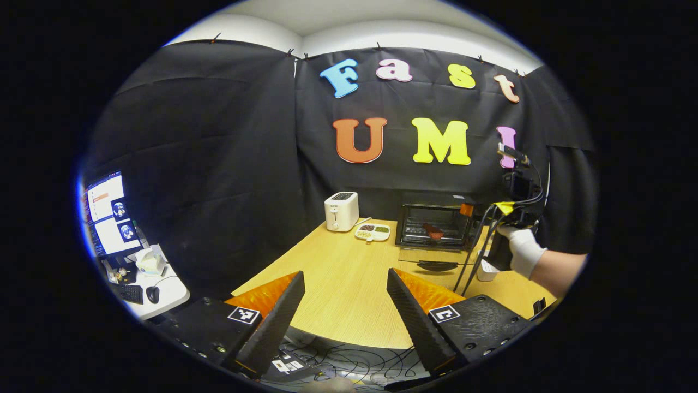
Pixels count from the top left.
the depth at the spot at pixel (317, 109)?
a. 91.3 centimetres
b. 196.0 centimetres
a
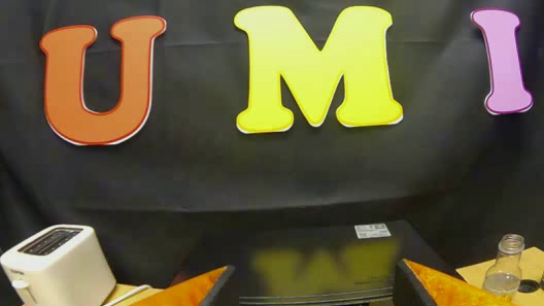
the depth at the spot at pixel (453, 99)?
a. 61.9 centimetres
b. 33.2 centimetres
a
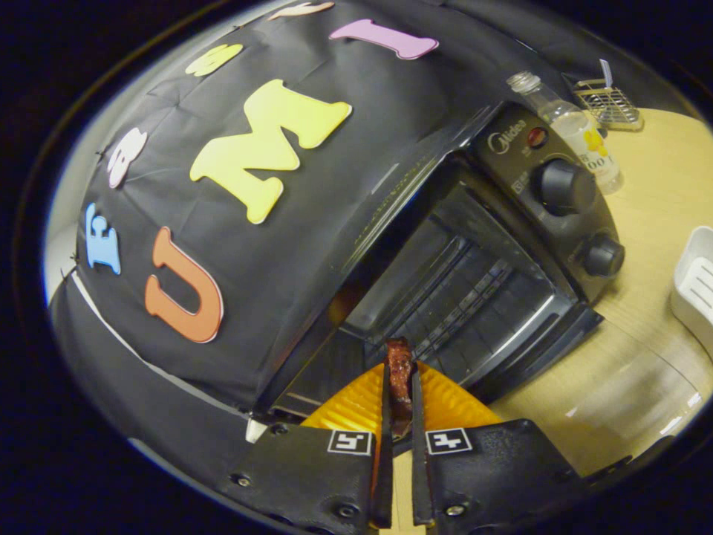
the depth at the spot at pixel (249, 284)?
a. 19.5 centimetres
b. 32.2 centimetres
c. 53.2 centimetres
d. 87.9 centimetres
c
